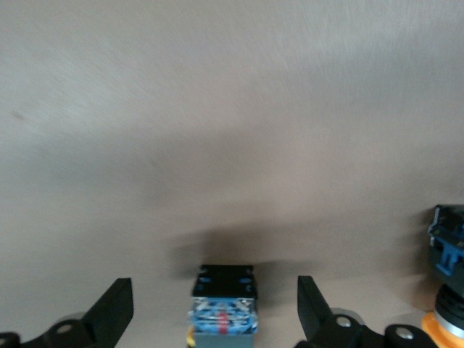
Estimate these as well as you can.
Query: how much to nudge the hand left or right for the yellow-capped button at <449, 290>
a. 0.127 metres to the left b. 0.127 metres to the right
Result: b
